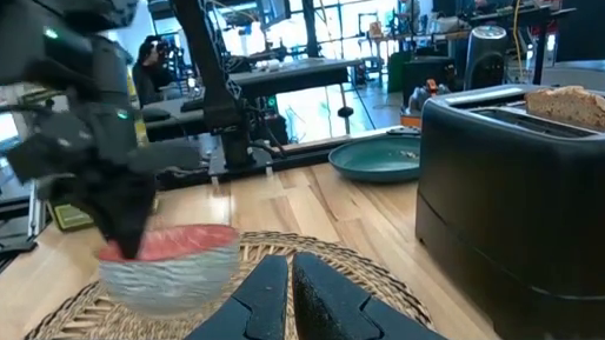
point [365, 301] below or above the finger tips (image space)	below
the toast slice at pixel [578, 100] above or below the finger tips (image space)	above
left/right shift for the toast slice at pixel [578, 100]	right: 22 cm
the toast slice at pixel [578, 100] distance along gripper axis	18 cm
